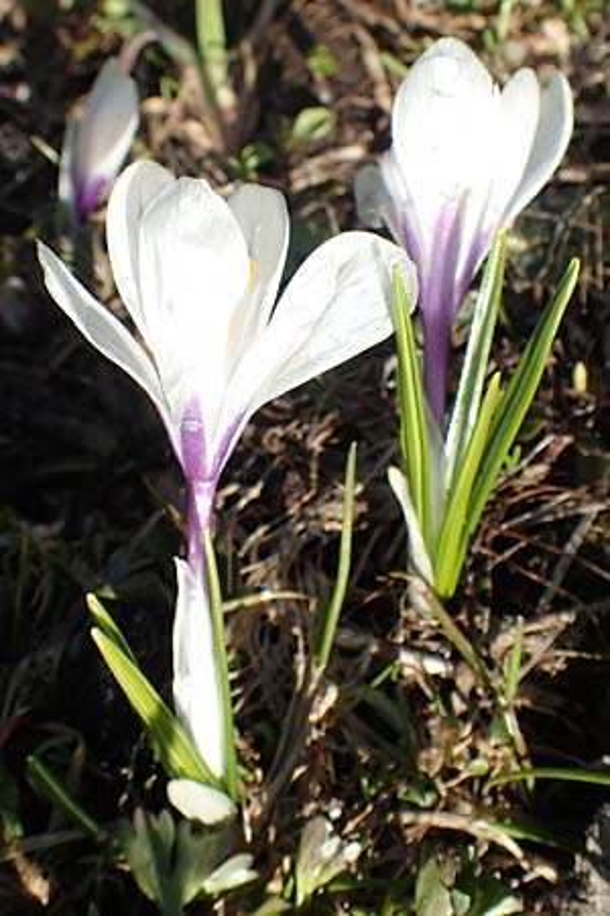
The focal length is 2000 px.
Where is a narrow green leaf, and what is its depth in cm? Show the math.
Position in the image: (519, 395)
Edge pixels: (468, 532), (574, 261)
Size in pixels = √((574 - 468)² + (532 - 261)²) = 291 px
Physical size ≈ 4.7 cm
Distance from the camera = focal length × physical size / size in pixels = 2000 × 4.7 / 291 = 32.3 cm
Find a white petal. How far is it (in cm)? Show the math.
Position in the image: (192, 285)
Edge pixels: (188, 180), (204, 418)
Size in pixels = √((204 - 188)² + (418 - 180)²) = 239 px
Physical size ≈ 3.4 cm
Distance from the camera = focal length × physical size / size in pixels = 2000 × 3.4 / 239 = 28.5 cm
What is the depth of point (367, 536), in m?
0.371
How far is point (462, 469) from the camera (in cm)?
32.3
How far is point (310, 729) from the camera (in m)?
0.341
